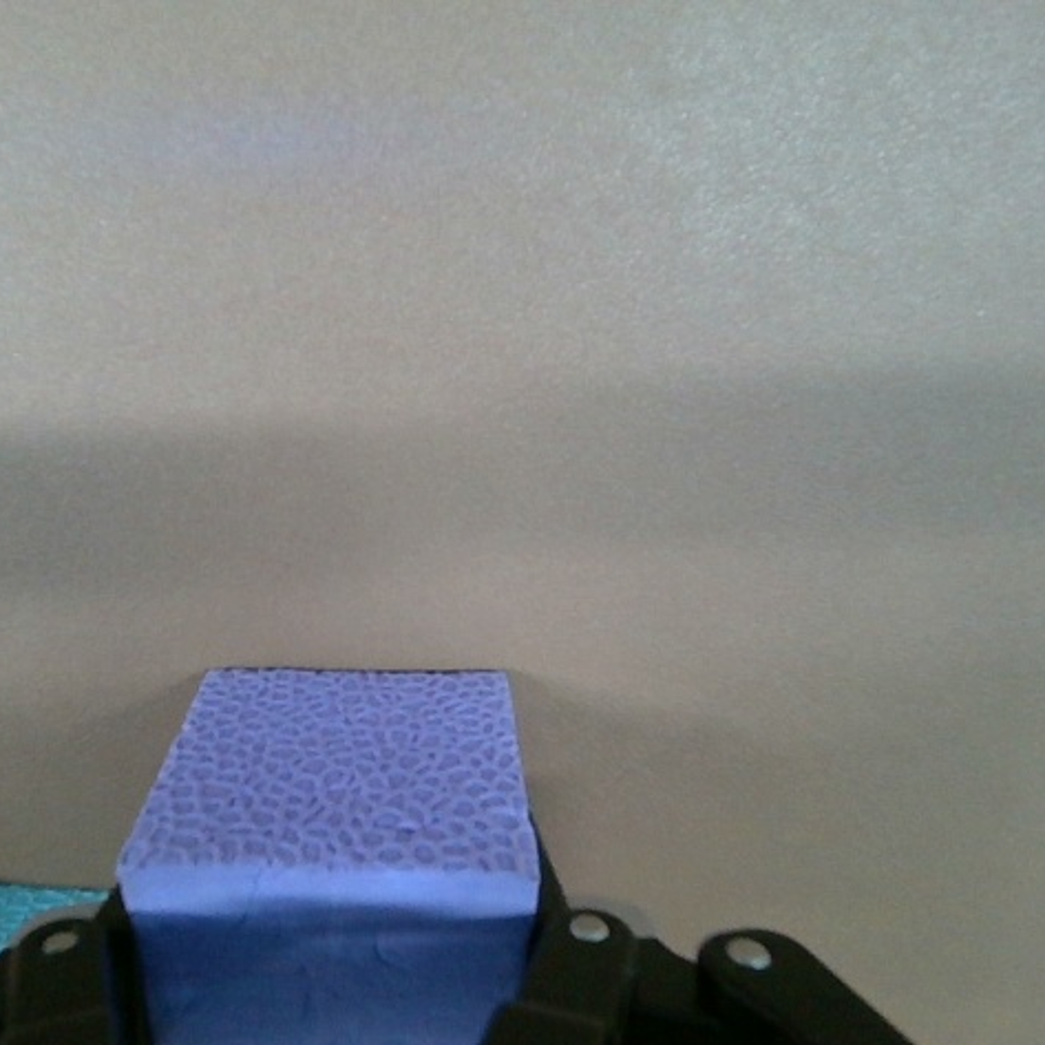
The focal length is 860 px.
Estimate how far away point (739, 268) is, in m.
0.153
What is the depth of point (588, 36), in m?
0.144
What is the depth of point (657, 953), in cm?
11.6
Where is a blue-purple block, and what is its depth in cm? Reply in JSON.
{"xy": [328, 871], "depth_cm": 12.0}
